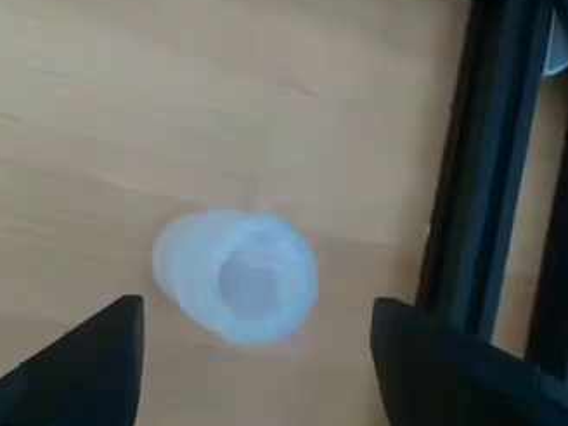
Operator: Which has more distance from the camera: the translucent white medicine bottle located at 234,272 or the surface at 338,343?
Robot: The surface at 338,343 is deeper.
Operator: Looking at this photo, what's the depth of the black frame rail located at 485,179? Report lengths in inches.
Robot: Roughly 8.5 in.
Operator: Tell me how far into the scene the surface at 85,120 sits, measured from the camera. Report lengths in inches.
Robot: 7.0 in or so.
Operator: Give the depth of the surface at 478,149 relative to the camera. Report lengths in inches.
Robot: About 8.6 in from the camera.
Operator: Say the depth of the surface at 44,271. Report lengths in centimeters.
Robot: Looks like 17.2 cm.
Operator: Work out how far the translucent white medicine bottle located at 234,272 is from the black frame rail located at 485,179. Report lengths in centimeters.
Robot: It's about 12.1 cm.
